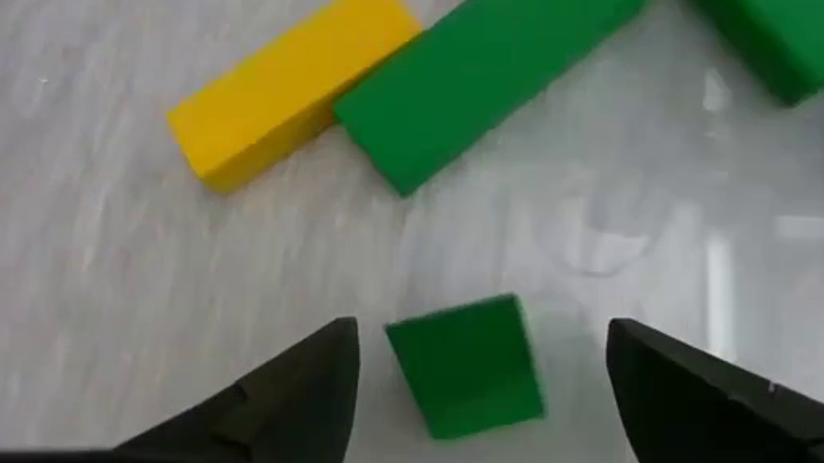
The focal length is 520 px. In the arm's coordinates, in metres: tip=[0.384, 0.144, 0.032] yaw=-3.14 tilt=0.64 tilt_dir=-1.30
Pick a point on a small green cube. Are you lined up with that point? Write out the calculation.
Small green cube: pixel (467, 363)
Spot straight below the gripper: (484, 342)
Error right in the image ~ -0.004 m
Error up in the image ~ -0.004 m
Image right, in the arm's axes = (cos(yaw), sin(yaw)) = (cos(-3.14), sin(-3.14)) = (-1.000, -0.002)
Image up, in the arm's axes = (-sin(yaw), cos(yaw)) = (0.002, -1.000)
Move = error right * image right + error up * image up = -0.004 * (-1.000, -0.002) + (-0.004) * (0.002, -1.000) = (0.004, 0.004) m
New position = tip + move = (0.384, 0.144) + (0.004, 0.004) = (0.388, 0.148) m
Length of the move = sqrt(0.004**2 + 0.004**2) = 0.006 m
Lined up (within 0.02 m)? 0.006 < 0.02, so yes
